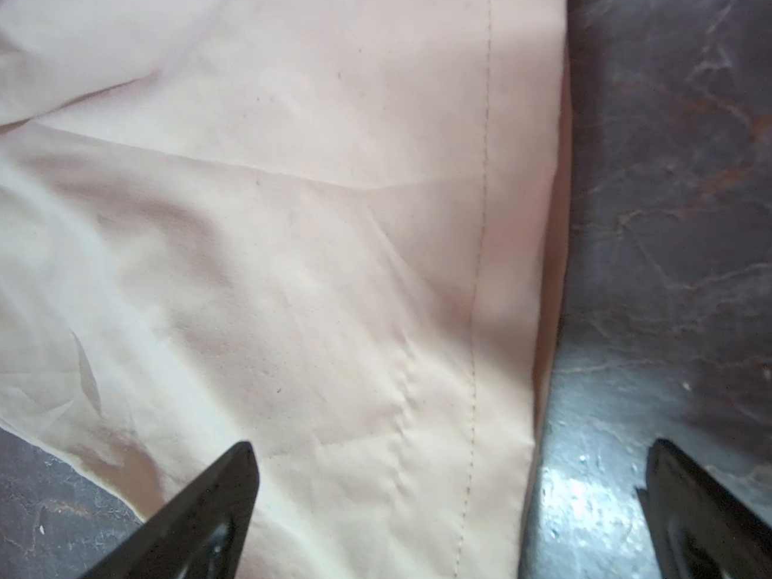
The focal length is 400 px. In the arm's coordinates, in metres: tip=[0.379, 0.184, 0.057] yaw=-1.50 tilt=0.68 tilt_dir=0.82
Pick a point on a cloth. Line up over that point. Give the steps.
Cloth: pixel (221, 211)
Spot straight below the gripper: (493, 413)
Gap right in the image ≈ -0.110 m
Gap up in the image ≈ 0.063 m
Image right, in the arm's axes = (cos(yaw), sin(yaw)) = (cos(-1.50), sin(-1.50)) = (0.071, -0.997)
Image up, in the arm's axes = (-sin(yaw), cos(yaw)) = (0.997, 0.071)
Move = gap right * image right + gap up * image up = -0.110 * (0.071, -0.997) + 0.063 * (0.997, 0.071) = (0.055, 0.114) m
New position = tip + move = (0.379, 0.184) + (0.055, 0.114) = (0.434, 0.298) m
Distance to move = sqrt(0.055^2 + 0.114^2) = 0.127 m
Lined up before the move (within 0.02 m)? 0.127 >= 0.02, so no
